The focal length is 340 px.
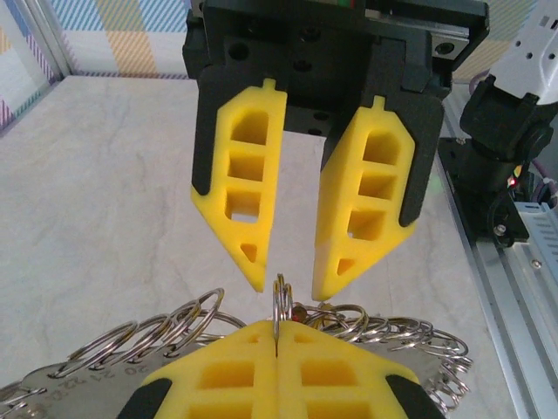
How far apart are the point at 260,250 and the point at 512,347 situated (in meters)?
0.345

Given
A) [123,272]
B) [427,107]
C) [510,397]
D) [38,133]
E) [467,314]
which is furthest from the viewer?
[38,133]

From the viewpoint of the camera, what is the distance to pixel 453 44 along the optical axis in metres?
0.111

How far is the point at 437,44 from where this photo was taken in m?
0.112

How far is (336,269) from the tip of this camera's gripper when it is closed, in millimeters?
29

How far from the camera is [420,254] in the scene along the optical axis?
403mm

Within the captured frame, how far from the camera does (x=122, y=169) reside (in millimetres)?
512

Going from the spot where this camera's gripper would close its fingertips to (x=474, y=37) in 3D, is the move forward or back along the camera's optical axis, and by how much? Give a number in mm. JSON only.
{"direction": "forward", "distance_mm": 18}

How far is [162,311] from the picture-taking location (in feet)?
1.176

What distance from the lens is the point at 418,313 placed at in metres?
0.352

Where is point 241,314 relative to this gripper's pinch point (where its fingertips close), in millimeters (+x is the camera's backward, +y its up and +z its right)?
(-262, -73, -35)

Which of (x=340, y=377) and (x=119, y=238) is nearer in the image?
(x=340, y=377)

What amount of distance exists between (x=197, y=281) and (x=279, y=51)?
318 mm

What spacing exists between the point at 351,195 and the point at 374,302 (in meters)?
0.290

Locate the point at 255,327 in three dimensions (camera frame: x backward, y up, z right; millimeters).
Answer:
(-85, -29, -4)

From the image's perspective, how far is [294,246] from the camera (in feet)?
1.356

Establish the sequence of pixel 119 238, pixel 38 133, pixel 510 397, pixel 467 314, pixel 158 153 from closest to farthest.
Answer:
pixel 510 397
pixel 467 314
pixel 119 238
pixel 158 153
pixel 38 133

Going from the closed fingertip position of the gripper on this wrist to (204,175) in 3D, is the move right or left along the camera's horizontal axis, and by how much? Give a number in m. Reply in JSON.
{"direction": "left", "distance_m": 0.022}

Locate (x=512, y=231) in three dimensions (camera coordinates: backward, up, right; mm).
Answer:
(-408, -25, 287)

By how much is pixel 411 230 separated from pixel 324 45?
0.209 ft

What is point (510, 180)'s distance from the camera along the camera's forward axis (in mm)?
483

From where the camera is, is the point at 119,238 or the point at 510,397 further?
the point at 119,238

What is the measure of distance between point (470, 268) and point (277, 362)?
0.393 meters

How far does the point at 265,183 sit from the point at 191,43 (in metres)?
0.061

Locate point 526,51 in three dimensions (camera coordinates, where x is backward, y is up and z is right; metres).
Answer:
(-0.339, 0.158, 0.252)

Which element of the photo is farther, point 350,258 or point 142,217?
point 142,217

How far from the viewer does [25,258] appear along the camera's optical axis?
0.405 meters
